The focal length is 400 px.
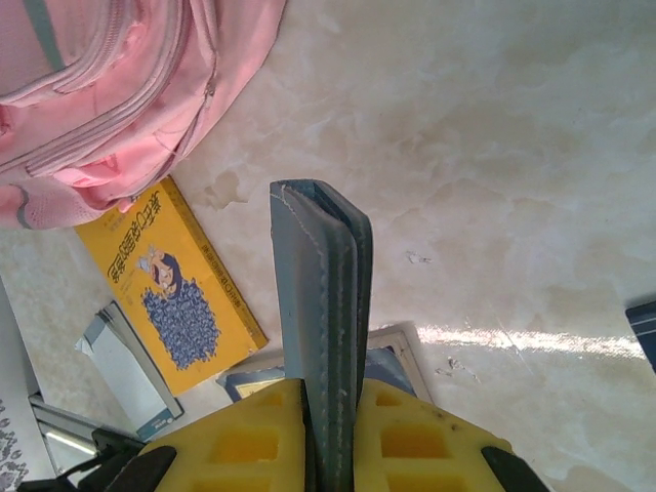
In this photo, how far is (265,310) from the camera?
0.327 m

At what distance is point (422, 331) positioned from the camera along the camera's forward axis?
25.8cm

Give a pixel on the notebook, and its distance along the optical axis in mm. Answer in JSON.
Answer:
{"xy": [391, 368], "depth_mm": 261}

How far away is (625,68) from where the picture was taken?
0.174m

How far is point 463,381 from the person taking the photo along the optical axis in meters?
0.252

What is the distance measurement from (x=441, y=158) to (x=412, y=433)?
0.596 ft

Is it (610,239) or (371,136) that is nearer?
(610,239)

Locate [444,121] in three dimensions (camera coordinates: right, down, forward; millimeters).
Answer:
(63, -70, 219)

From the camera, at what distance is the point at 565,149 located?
0.193 meters

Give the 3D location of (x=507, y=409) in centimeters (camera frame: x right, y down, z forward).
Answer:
(10.8, 9.6, 24.1)

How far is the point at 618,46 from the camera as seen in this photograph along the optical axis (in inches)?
6.82

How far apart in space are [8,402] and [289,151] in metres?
0.711

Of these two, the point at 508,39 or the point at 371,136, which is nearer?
the point at 508,39

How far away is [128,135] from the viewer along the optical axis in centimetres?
26.0

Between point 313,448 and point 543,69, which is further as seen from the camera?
point 543,69

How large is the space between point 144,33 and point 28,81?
0.254 ft

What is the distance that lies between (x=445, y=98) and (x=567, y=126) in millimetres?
61

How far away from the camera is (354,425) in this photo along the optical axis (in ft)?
0.228
